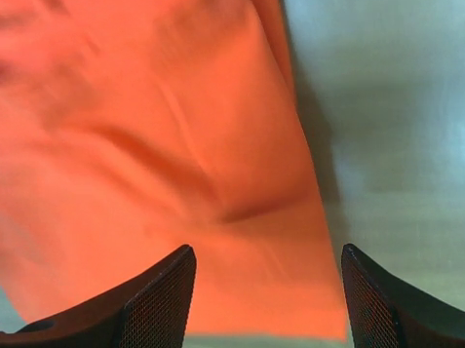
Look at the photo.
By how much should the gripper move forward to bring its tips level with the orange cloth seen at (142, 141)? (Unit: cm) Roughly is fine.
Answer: ~6 centimetres
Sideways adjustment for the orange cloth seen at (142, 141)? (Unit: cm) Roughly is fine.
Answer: 6 centimetres to the left
